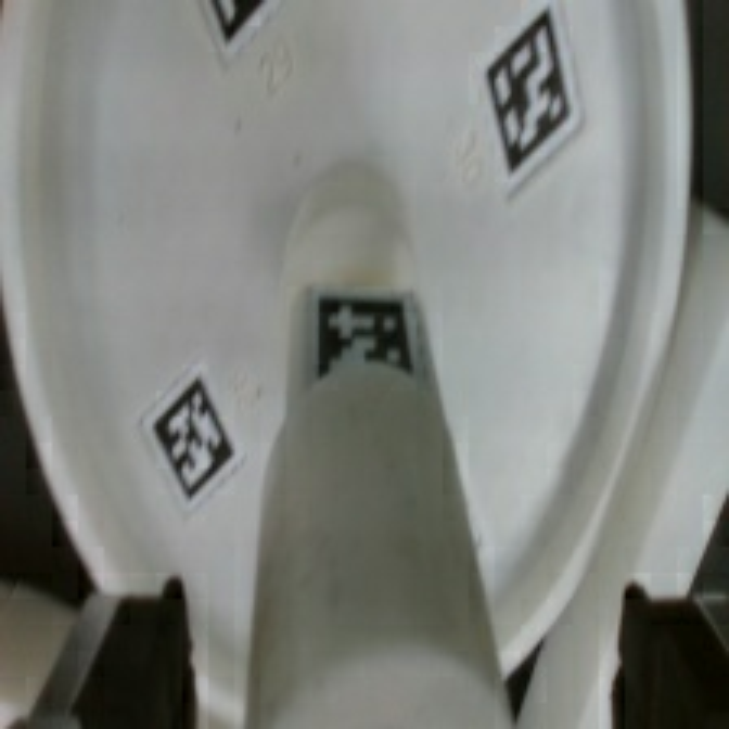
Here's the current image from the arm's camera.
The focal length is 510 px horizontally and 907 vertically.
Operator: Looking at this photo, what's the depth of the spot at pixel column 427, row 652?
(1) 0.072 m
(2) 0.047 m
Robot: (1) 0.072 m
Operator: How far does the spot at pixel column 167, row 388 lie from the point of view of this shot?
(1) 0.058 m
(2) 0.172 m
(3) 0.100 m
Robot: (2) 0.172 m
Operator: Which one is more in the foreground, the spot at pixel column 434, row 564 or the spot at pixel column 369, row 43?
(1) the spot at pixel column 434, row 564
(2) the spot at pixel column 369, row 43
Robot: (1) the spot at pixel column 434, row 564
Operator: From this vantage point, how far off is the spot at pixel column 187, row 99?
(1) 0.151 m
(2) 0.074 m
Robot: (1) 0.151 m
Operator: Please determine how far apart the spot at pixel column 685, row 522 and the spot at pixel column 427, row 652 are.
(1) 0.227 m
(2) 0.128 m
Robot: (2) 0.128 m
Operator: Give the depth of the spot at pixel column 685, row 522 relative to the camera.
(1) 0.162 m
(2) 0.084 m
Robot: (1) 0.162 m
